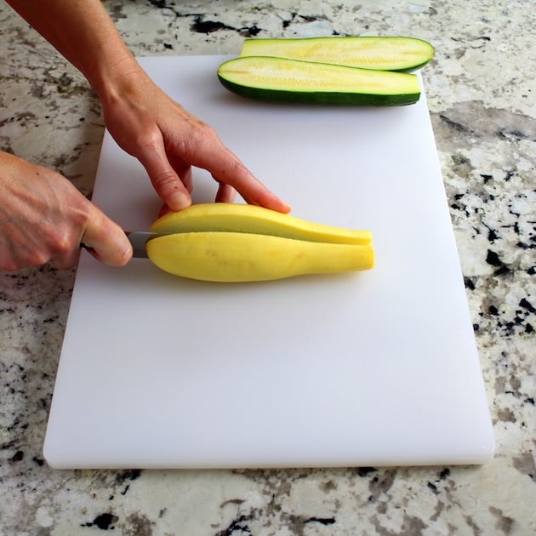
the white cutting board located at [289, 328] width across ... 34 centimetres
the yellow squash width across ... 6 centimetres
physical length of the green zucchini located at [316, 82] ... 18 centimetres
